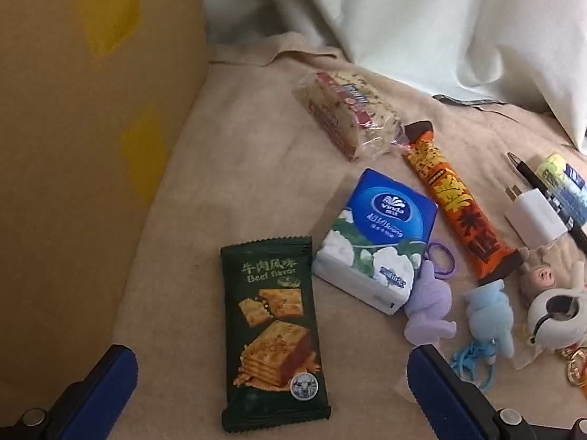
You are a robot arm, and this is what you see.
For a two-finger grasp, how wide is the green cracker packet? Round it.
4 cm
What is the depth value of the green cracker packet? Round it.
14 cm
